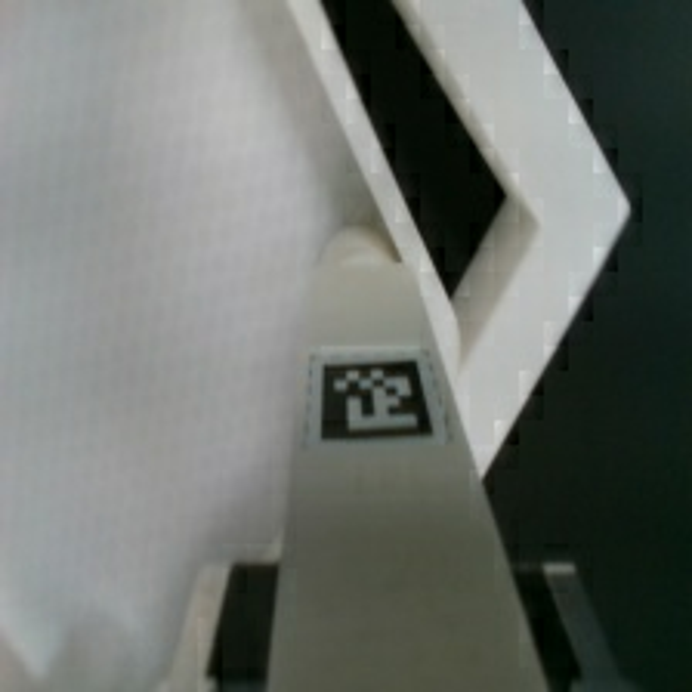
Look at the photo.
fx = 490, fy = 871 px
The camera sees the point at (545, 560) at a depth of 7.9 in.
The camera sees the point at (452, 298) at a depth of 6.9 in.
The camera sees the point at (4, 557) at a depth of 7.3 in.
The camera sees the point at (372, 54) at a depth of 6.3 in.
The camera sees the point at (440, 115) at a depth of 6.5 in.
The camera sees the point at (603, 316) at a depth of 7.2 in.
